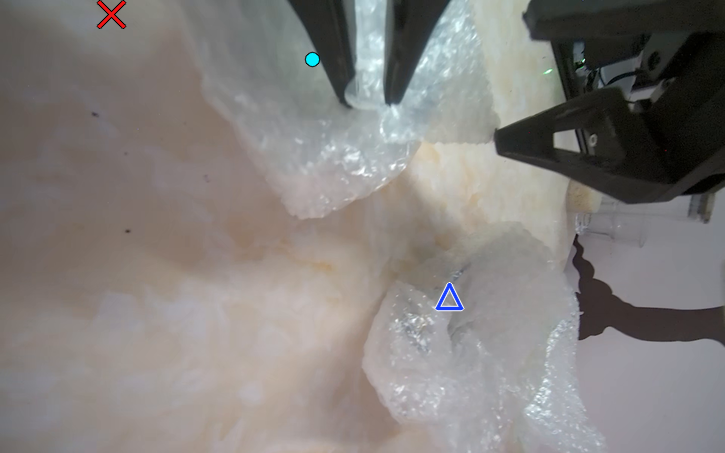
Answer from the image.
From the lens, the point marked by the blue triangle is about 16.8 centimeters away.
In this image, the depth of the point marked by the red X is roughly 10.3 centimeters.
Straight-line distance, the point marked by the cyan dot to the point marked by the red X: 8.7 centimeters.
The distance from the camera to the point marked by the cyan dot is 9.3 centimeters.
